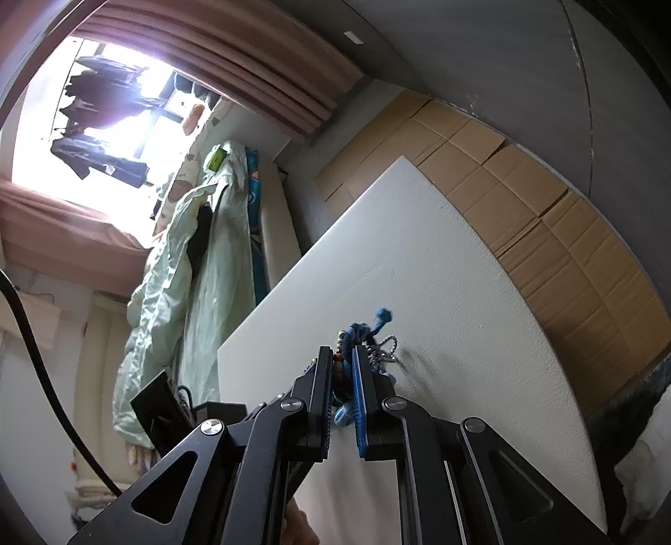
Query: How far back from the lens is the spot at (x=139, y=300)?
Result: 120.6 centimetres
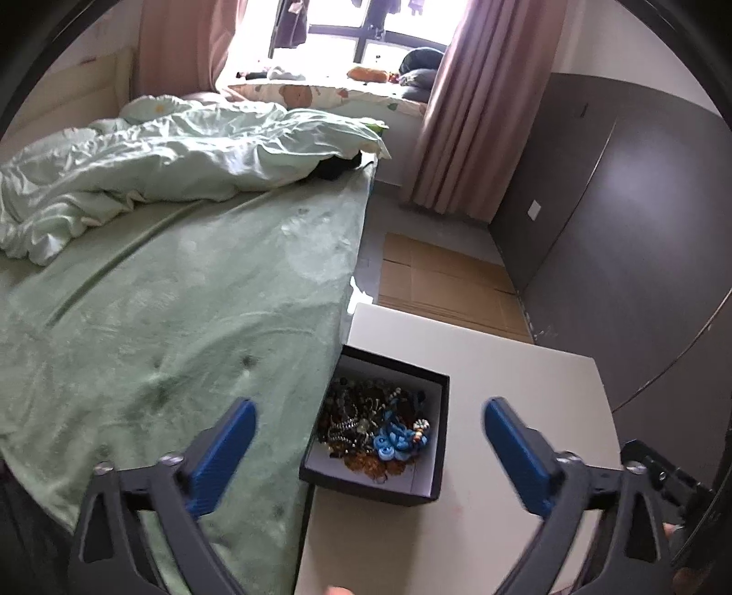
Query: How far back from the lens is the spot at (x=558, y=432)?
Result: 28.2 centimetres
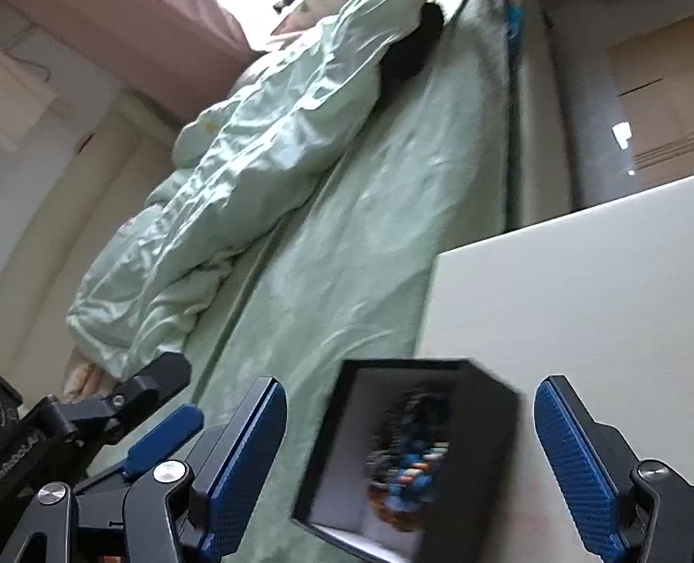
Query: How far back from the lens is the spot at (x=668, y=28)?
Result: 78.8 centimetres
